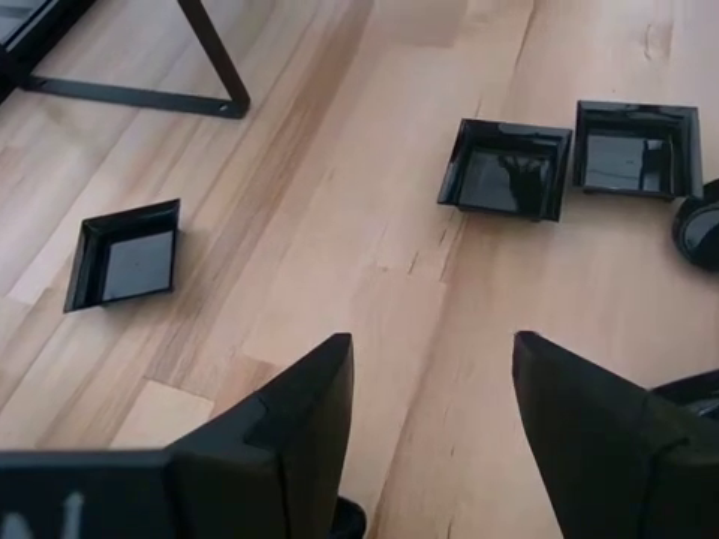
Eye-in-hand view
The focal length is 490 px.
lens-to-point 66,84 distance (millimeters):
400
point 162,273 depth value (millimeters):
283
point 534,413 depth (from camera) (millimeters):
91
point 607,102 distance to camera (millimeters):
265
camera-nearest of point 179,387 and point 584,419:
point 584,419
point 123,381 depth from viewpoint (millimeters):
259
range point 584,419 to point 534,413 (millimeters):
20
